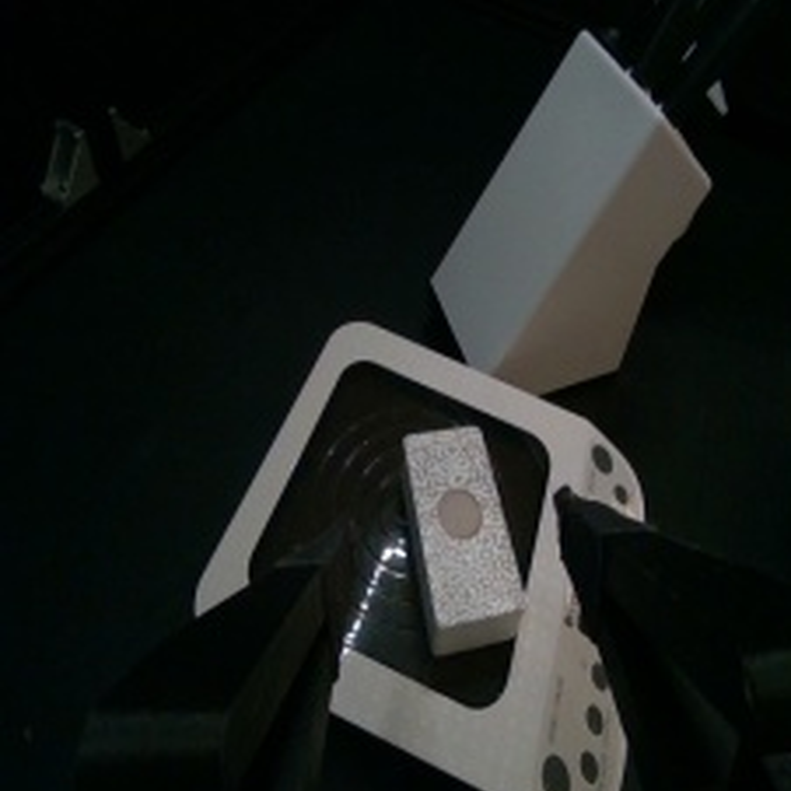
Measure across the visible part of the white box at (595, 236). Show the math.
Physical size: about 10.5 cm
Opposite edges: (496, 177), (652, 271)
Size in the image = sqrt((652 - 496)^2 + (271 - 177)^2) = 182 px
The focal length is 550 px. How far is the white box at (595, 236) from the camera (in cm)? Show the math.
Depth = focal length * physical size / size in the image = 550 * 10.5 / 182 = 31.7 cm
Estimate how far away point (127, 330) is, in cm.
35.7
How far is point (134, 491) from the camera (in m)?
0.301
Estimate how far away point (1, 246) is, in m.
0.368
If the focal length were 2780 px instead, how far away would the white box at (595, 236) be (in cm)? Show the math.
Depth = focal length * physical size / size in the image = 2780 * 10.5 / 182 = 160.4 cm
